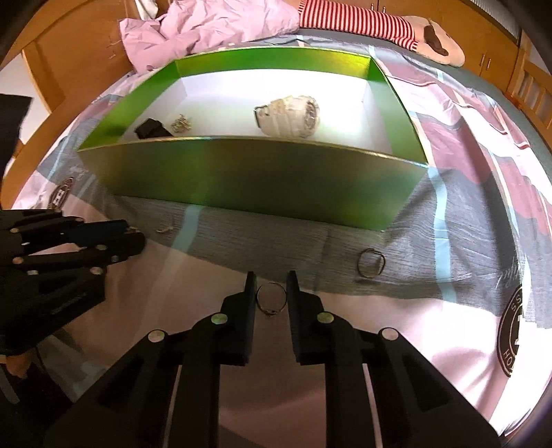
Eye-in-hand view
Operator: The spot at (x=123, y=310) — depth?
[1] 128 mm [2] 74 mm
Robot: 1
Operator: The spot at (x=101, y=245) — depth?
[1] 233 mm [2] 507 mm [3] 107 mm
Robot: 3
Operator: The spot at (x=176, y=154) — depth?
[1] 55 mm [2] 240 mm [3] 115 mm [4] 27 mm
Robot: 3
